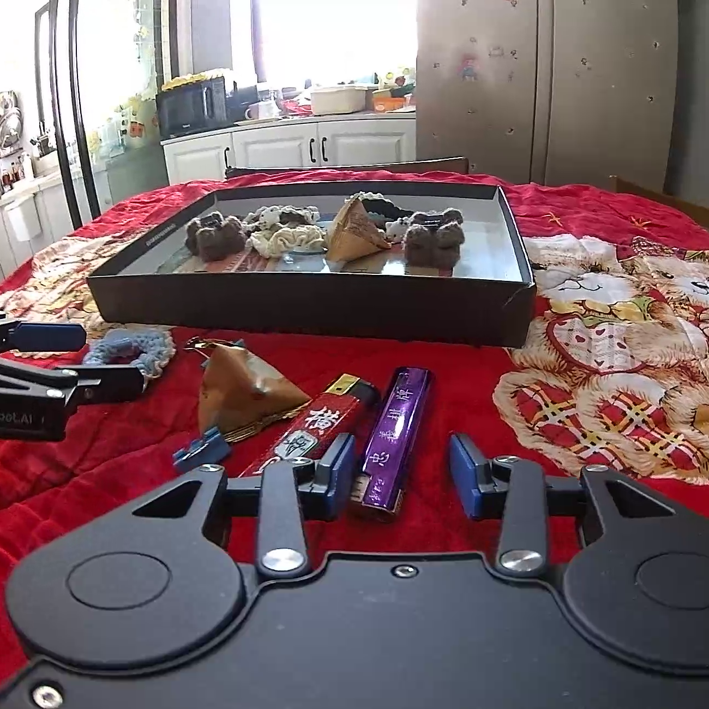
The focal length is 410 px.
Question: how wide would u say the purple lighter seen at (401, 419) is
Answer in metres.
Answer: About 0.018 metres, judging by the image.

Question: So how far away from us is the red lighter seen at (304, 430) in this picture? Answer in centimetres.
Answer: The camera is 16.9 centimetres from the red lighter seen at (304, 430).

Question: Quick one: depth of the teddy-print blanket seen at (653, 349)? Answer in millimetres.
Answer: Estimated at 223 millimetres.

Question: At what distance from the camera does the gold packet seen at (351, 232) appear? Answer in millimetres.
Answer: Roughly 300 millimetres from the viewpoint.

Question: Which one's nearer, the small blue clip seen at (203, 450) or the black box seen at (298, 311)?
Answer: That's the small blue clip.

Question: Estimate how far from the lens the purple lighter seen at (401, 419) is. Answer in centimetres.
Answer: Depth: 17.4 centimetres.

